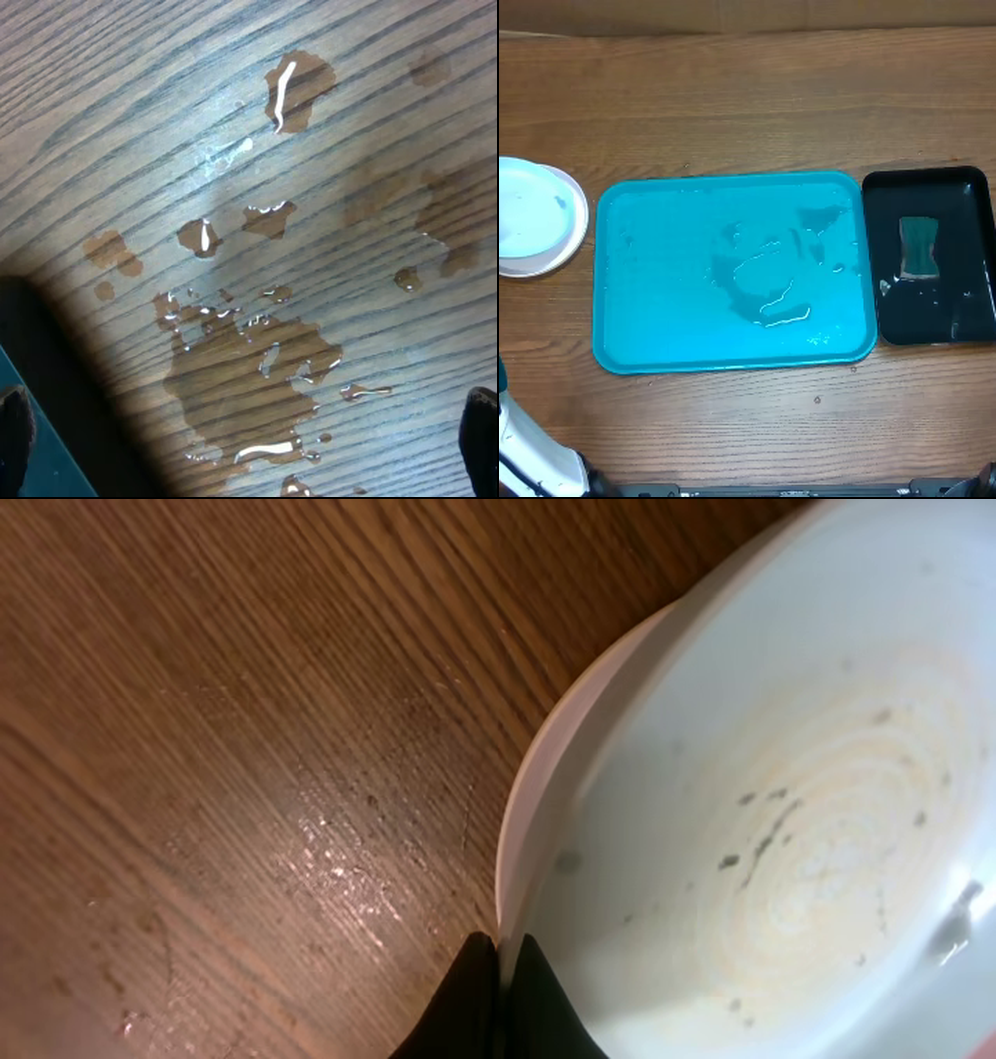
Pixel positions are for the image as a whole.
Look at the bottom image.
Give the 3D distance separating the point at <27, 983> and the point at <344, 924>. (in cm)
14.0

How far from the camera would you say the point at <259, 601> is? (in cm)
16.0

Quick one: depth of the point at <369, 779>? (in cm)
17.3

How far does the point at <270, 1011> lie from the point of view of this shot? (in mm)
202

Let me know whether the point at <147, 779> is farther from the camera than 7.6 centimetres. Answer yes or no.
Yes

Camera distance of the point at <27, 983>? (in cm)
20.6

